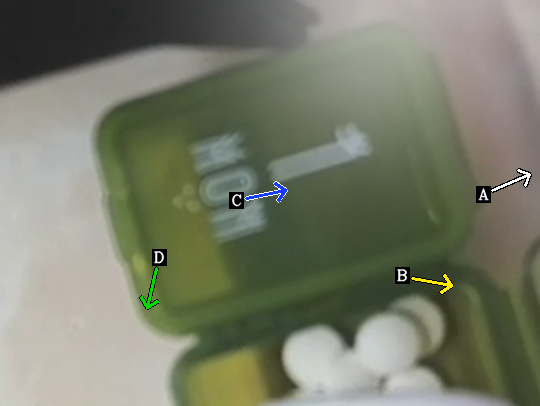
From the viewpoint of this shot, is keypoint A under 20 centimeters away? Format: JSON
{"result": true}
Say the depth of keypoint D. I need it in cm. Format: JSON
{"result_cm": 11.4}
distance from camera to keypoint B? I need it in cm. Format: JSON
{"result_cm": 11.2}
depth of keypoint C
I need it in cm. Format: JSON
{"result_cm": 11.2}
